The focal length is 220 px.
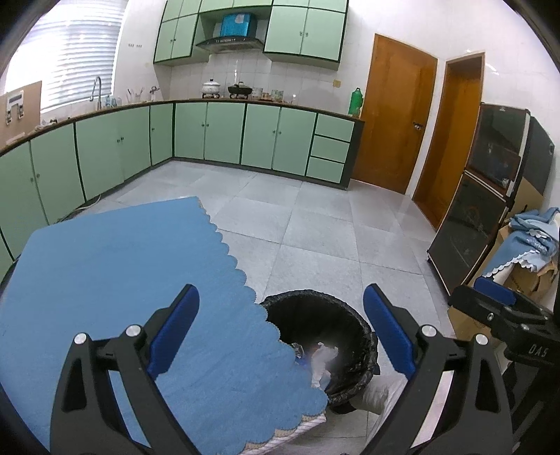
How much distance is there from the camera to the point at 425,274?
121.8cm

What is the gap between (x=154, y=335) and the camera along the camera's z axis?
0.068m

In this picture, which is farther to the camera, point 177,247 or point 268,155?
point 268,155

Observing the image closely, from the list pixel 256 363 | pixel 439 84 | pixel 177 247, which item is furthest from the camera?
pixel 439 84

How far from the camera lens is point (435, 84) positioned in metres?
1.731

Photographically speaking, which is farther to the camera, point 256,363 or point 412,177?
point 412,177

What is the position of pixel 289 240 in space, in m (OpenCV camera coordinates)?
(0.047, 0.067, 1.337)

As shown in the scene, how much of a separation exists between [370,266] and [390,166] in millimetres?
1863

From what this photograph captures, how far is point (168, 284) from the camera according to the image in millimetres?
293

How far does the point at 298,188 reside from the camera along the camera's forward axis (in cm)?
207.5

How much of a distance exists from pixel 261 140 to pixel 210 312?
6.929ft

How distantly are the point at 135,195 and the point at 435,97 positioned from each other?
3511 mm

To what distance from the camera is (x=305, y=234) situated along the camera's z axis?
141.4 cm

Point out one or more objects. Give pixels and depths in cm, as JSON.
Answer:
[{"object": "blue scalloped cloth", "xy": [116, 280], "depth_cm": 27.0}, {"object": "wooden door", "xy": [392, 119], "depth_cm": 216.8}, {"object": "bin", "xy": [326, 336], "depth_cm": 61.4}]

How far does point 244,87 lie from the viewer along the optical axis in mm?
1984

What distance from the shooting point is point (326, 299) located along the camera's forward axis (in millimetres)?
595

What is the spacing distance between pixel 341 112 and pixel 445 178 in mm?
1488

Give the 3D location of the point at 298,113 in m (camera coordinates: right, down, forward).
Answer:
(0.161, -1.143, 1.894)
